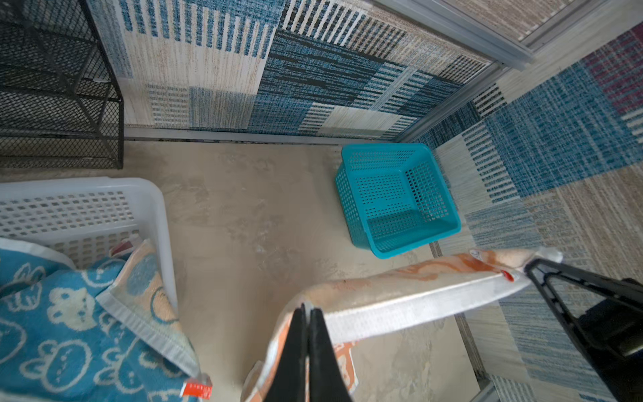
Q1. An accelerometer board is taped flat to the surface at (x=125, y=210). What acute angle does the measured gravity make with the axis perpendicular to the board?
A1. 76°

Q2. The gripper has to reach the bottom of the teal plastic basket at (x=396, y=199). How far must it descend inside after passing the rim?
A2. 10 centimetres

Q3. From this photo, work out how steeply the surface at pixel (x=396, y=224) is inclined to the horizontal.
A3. 3°

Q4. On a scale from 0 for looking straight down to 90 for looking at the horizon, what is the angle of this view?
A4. 35°

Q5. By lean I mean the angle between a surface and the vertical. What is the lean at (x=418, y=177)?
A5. 7°

